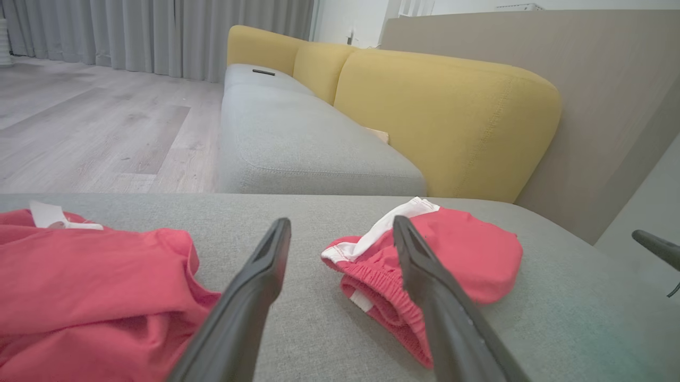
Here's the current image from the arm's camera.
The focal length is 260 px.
Please verify whether the lens is less than 0.2m from the spot at pixel (308, 228).
No.
Is the spot at pixel (316, 358) more remote from the camera than the spot at pixel (402, 194)?
No.
The spot at pixel (290, 318) further away than the spot at pixel (334, 159)?
No.
Range to the spot at pixel (353, 14)?
~2.080m.
